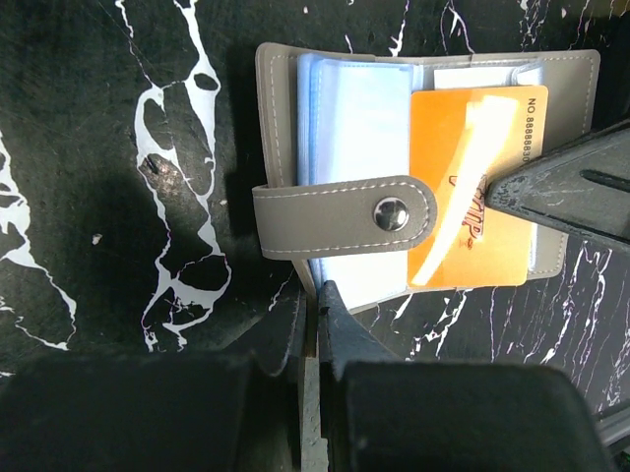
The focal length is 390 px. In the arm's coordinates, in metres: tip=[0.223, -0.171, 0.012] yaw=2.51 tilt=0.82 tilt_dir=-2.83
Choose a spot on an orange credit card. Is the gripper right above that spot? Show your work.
Orange credit card: pixel (471, 135)
Where the gripper would land: (303, 284)
Offset right in the image ~ 0.065 m
Offset up in the image ~ 0.060 m
Image right, in the arm's axes = (cos(yaw), sin(yaw)) = (cos(2.51), sin(2.51)) = (-0.807, 0.590)
Image up, in the arm's axes = (-sin(yaw), cos(yaw)) = (-0.590, -0.807)
Move = offset right * image right + offset up * image up = 0.065 * (-0.807, 0.590) + 0.060 * (-0.590, -0.807) = (-0.088, -0.010) m
Target = tip + move = (0.223, -0.171) + (-0.088, -0.010) = (0.135, -0.181) m
Length of the move = sqrt((-0.088)**2 + (-0.010)**2) = 0.089 m
Lined up (within 0.02 m)? 0.089 >= 0.02, so no
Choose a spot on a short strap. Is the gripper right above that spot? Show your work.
Short strap: pixel (307, 221)
Where the gripper would land: (303, 284)
Offset right in the image ~ -0.019 m
Offset up in the image ~ 0.033 m
Image right, in the arm's axes = (cos(yaw), sin(yaw)) = (cos(2.51), sin(2.51)) = (-0.807, 0.590)
Image up, in the arm's axes = (-sin(yaw), cos(yaw)) = (-0.590, -0.807)
Move = offset right * image right + offset up * image up = -0.019 * (-0.807, 0.590) + 0.033 * (-0.590, -0.807) = (-0.004, -0.038) m
Target = tip + move = (0.223, -0.171) + (-0.004, -0.038) = (0.219, -0.209) m
Length of the move = sqrt((-0.004)**2 + (-0.038)**2) = 0.038 m
Lined up (within 0.02 m)? 0.038 >= 0.02, so no
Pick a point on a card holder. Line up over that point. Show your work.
Card holder: pixel (569, 73)
Where the gripper would land: (303, 284)
Offset right in the image ~ 0.108 m
Offset up in the image ~ 0.086 m
Image right, in the arm's axes = (cos(yaw), sin(yaw)) = (cos(2.51), sin(2.51)) = (-0.807, 0.590)
Image up, in the arm's axes = (-sin(yaw), cos(yaw)) = (-0.590, -0.807)
Move = offset right * image right + offset up * image up = 0.108 * (-0.807, 0.590) + 0.086 * (-0.590, -0.807) = (-0.138, -0.006) m
Target = tip + move = (0.223, -0.171) + (-0.138, -0.006) = (0.085, -0.177) m
Length of the move = sqrt((-0.138)**2 + (-0.006)**2) = 0.138 m
Lined up to begin with (within 0.02 m)? 0.138 >= 0.02, so no
